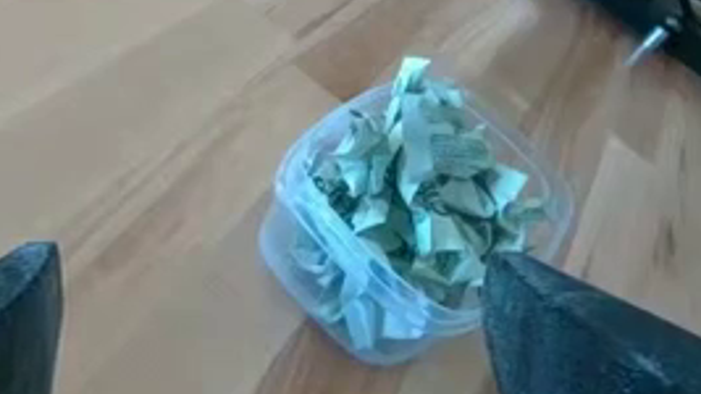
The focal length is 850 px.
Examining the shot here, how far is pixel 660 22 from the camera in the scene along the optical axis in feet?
2.35

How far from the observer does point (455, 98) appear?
0.37 meters

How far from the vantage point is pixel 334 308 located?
1.054 feet

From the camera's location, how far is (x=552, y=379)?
9.6cm

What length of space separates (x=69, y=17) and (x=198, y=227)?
0.400 ft

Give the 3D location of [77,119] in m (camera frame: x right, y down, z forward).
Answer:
(-0.110, -0.031, 0.330)

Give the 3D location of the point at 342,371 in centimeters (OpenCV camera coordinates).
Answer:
(-0.4, 6.4, 32.0)

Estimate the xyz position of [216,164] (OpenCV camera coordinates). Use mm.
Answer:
(-57, -14, 356)

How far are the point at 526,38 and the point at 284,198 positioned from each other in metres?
0.36

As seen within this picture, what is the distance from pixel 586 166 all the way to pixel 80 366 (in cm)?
35.7

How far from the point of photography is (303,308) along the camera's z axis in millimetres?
329

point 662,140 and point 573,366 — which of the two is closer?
point 573,366

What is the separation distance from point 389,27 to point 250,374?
0.29 meters

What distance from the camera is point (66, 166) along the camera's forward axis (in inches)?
12.20

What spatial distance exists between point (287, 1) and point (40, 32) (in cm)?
16.5

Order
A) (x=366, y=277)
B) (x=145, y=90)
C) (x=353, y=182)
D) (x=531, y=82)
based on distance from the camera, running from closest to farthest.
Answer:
(x=366, y=277)
(x=353, y=182)
(x=145, y=90)
(x=531, y=82)

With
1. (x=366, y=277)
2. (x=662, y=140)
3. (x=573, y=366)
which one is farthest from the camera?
(x=662, y=140)

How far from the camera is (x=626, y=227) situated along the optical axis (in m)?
0.51

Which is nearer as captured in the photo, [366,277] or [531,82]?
[366,277]

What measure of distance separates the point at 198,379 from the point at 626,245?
11.39 inches

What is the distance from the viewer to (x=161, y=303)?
294 mm

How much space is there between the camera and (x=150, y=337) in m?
0.28
